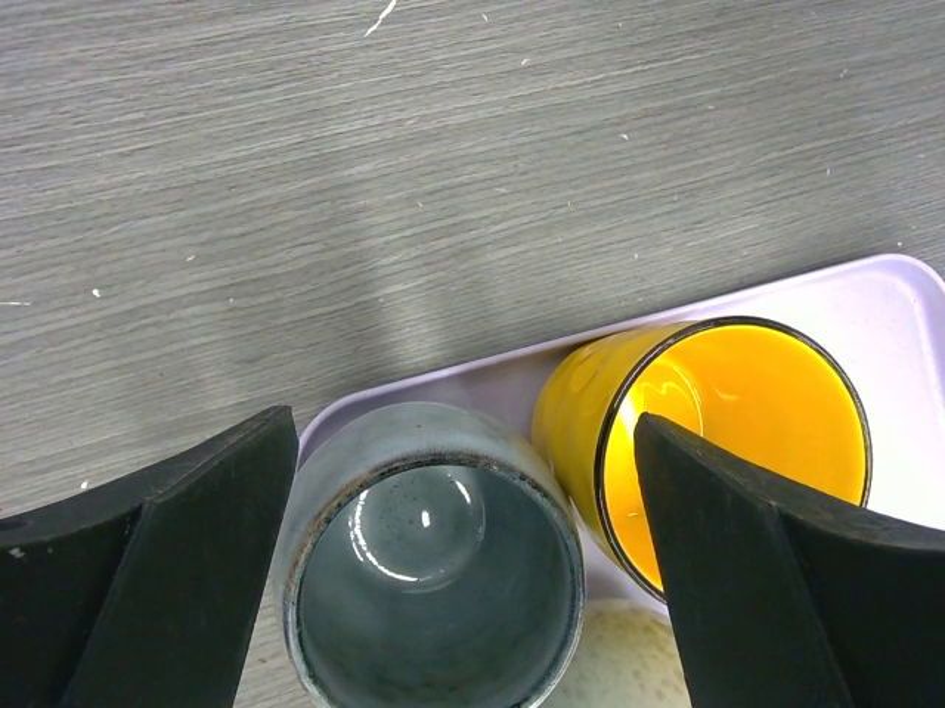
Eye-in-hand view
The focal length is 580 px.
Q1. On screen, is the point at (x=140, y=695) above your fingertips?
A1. No.

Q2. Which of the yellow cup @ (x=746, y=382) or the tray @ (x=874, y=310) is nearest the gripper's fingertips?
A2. My pick is the yellow cup.

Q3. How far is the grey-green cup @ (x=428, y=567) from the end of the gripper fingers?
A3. Close to 4.1 inches.

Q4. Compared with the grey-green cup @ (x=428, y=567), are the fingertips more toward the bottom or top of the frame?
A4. The fingertips are closer to the top edge than the grey-green cup @ (x=428, y=567).

